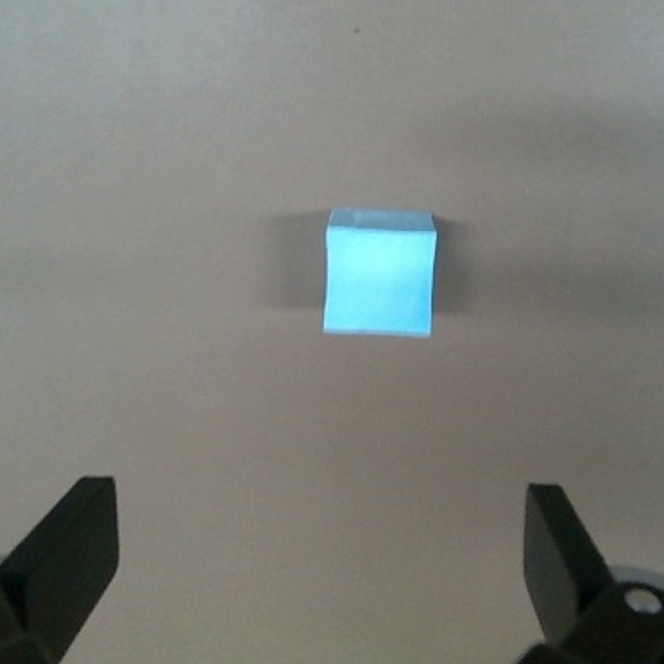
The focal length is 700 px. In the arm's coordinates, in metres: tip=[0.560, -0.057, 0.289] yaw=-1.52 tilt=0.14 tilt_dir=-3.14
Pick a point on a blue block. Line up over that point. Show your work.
Blue block: pixel (382, 251)
Spot straight below the gripper: (349, 281)
Offset right in the picture ≈ 0.019 m
Offset up in the picture ≈ 0.017 m
Picture right, in the arm's axes = (cos(yaw), sin(yaw)) = (cos(-1.52), sin(-1.52)) = (0.051, -0.999)
Picture up, in the arm's axes = (-sin(yaw), cos(yaw)) = (0.999, 0.051)
Move = offset right × picture right + offset up × picture up = 0.019 × (0.051, -0.999) + 0.017 × (0.999, 0.051) = (0.018, -0.018) m
Goal = tip + move = (0.560, -0.057) + (0.018, -0.018) = (0.578, -0.075) m
Distance to move = √(0.018² + (-0.018)²) = 0.025 m
Lined up before the move (within 0.02 m)? 0.025 ≥ 0.02, so no
